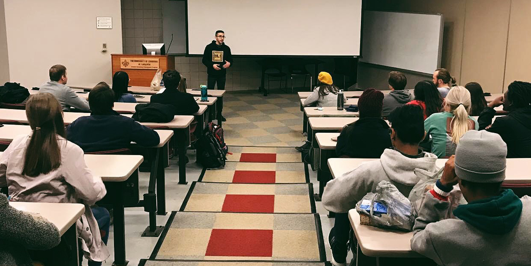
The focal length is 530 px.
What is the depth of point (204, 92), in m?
6.641
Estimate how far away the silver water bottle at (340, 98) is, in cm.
594.1
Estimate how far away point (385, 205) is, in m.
2.234
